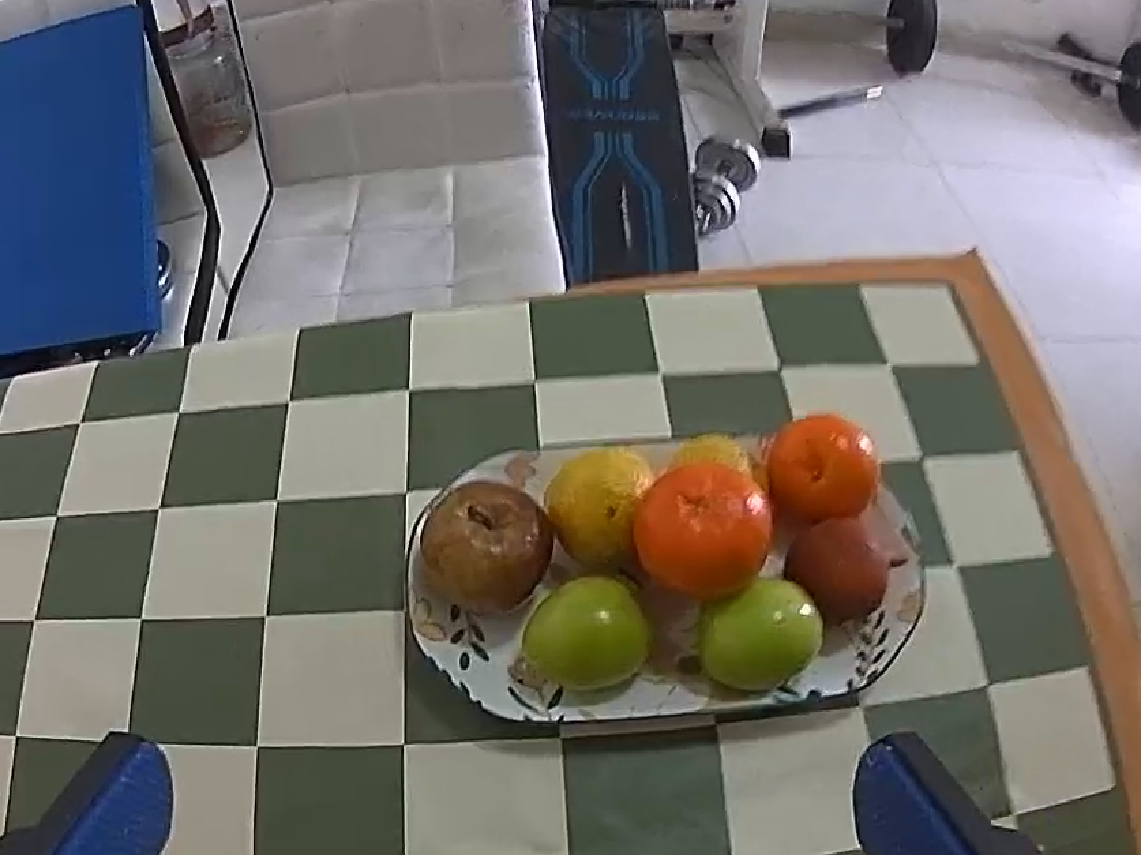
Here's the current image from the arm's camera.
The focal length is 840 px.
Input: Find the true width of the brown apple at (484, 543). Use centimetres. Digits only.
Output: 6.2
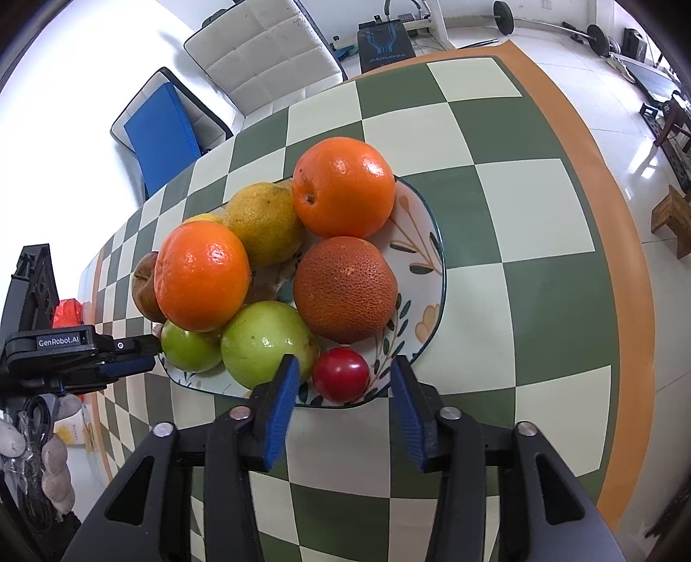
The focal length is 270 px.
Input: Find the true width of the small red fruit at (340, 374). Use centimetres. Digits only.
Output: 2.9
